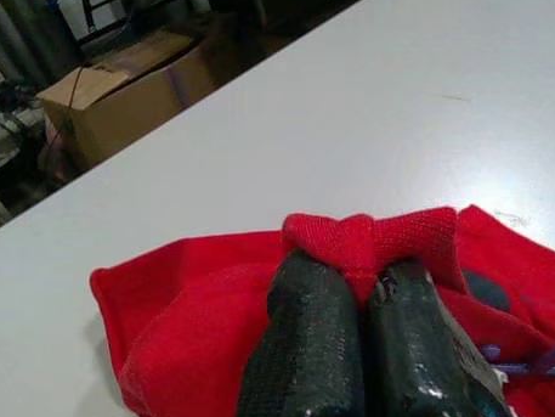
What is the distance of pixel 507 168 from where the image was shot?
0.331 metres

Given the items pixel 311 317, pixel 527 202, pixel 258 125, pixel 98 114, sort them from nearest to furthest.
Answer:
pixel 311 317
pixel 527 202
pixel 258 125
pixel 98 114

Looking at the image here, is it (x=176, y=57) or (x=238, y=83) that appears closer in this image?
(x=238, y=83)

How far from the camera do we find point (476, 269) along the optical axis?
25.4 cm

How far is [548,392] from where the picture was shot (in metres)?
0.180

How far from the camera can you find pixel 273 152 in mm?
432

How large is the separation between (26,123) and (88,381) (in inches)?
55.06

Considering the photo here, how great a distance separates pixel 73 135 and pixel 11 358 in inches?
40.30

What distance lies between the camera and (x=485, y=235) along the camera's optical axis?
0.270 meters

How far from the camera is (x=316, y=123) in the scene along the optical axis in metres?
0.456

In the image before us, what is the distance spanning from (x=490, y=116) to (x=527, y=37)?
0.156m

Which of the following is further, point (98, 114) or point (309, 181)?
point (98, 114)

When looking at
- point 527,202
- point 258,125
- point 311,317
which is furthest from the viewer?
point 258,125

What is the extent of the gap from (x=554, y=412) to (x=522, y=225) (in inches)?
5.07

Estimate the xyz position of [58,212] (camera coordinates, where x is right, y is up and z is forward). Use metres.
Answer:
(-0.190, -0.004, 0.446)

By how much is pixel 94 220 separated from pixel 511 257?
1.052ft

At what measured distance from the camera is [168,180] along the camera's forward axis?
0.441m

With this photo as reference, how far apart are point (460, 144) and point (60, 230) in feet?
1.076

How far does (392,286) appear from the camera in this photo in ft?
0.244

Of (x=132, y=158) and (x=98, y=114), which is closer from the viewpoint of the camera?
(x=132, y=158)

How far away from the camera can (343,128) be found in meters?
0.434

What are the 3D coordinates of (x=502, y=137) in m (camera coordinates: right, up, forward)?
(0.167, 0.052, 0.360)

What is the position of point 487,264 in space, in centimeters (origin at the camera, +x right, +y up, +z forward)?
(11.1, -3.0, 25.6)
